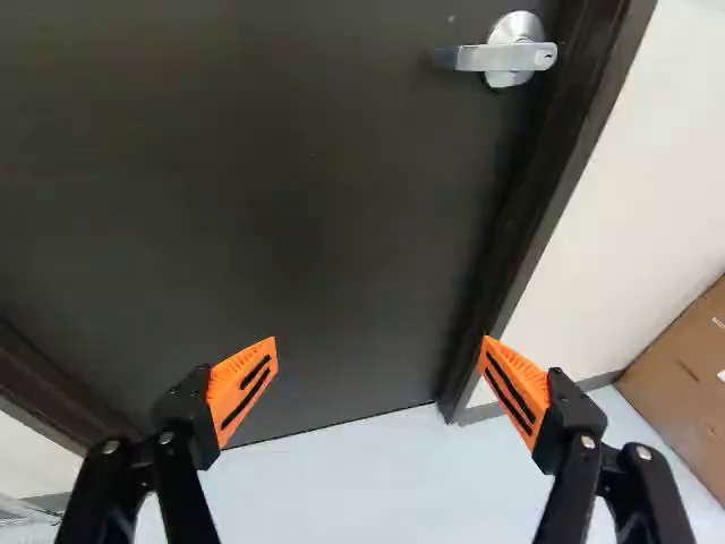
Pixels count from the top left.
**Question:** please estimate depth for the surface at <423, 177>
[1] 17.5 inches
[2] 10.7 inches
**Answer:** [1] 17.5 inches

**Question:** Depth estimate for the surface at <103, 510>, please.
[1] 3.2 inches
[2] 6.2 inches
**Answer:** [1] 3.2 inches

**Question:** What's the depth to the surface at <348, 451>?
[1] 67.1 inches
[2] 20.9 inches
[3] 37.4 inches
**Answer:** [3] 37.4 inches

